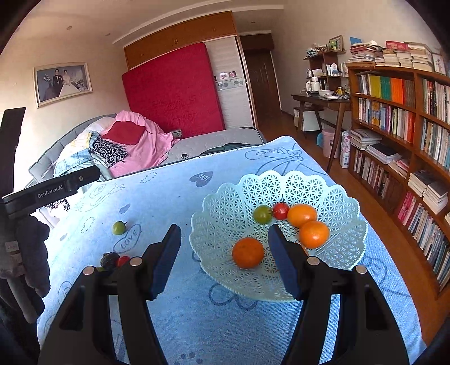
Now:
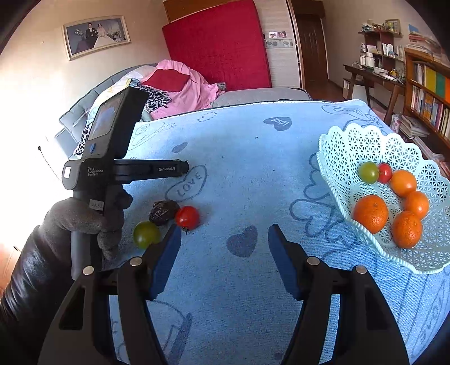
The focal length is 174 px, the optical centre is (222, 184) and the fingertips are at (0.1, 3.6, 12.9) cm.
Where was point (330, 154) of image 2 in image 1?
[220, 207]
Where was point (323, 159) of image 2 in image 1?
[207, 215]
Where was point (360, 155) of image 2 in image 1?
[258, 199]
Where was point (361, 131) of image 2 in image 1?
[258, 178]
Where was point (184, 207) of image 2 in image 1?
[122, 256]
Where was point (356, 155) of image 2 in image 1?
[253, 201]
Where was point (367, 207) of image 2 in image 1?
[237, 249]
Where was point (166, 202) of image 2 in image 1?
[110, 254]
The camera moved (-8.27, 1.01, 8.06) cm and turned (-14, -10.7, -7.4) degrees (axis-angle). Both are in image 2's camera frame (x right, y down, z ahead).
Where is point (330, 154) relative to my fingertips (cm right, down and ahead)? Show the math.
Match in image 1: (220, 207)
Lens distortion: too large to triangulate
Depth by eye ≈ 17.5 cm
Right of the camera ≈ 12.8 cm
Down from the camera ≈ -3.6 cm
Offset = (right, down, depth) - fingertips = (12.8, -3.6, 17.5) - (0.1, 3.6, 12.9) = (12.7, -7.2, 4.6) cm
Would the fingertips close on that exact spot? no
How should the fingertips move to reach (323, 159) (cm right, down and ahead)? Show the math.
Match in image 1: (207, 215)
Lens distortion: too large to triangulate
Depth by eye ≈ 15.1 cm
Right of the camera ≈ 10.0 cm
Down from the camera ≈ -2.5 cm
Offset = (right, down, depth) - fingertips = (10.0, -2.5, 15.1) - (0.1, 3.6, 12.9) = (9.9, -6.1, 2.2) cm
Would the fingertips close on that exact spot? no
